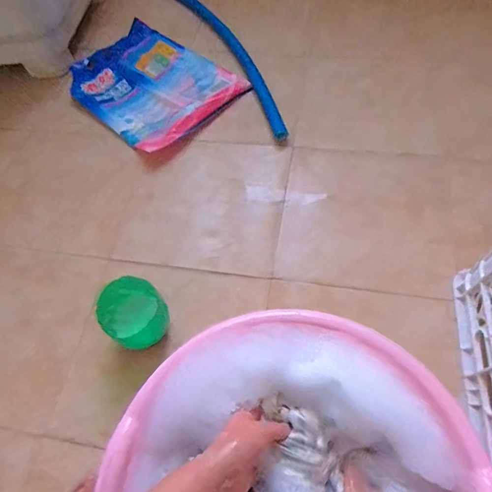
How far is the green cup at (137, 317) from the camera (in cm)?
57.5
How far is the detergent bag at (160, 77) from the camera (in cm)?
89.5
